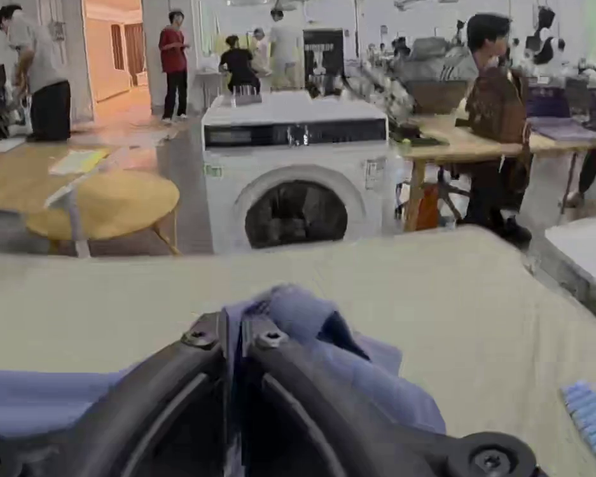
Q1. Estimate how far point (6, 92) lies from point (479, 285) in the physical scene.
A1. 325 centimetres

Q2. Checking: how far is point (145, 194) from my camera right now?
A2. 163 centimetres

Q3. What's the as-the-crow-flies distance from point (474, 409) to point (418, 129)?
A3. 95 centimetres

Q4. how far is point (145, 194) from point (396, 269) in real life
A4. 128 centimetres

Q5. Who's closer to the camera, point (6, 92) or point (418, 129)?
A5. point (418, 129)

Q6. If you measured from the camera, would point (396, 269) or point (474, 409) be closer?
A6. point (474, 409)

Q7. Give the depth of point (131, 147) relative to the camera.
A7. 385 centimetres

